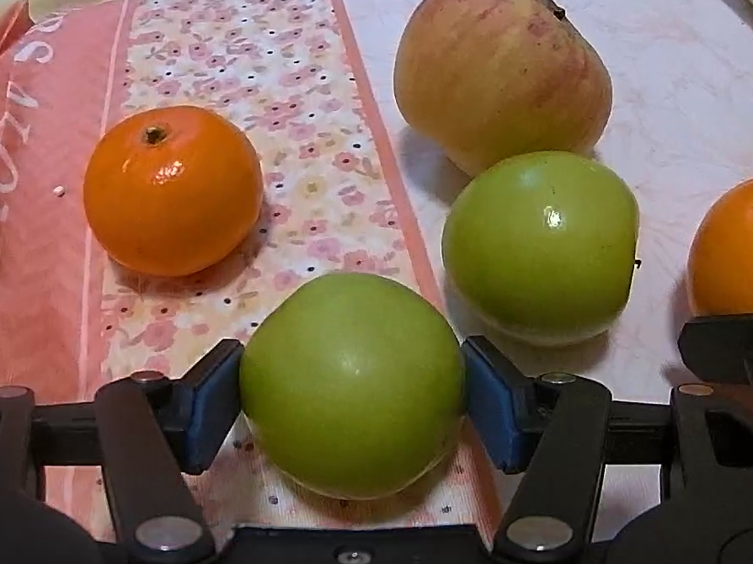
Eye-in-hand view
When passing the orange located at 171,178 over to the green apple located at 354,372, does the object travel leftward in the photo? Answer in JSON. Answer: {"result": "no"}
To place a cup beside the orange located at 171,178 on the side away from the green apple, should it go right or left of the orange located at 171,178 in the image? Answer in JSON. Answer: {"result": "left"}
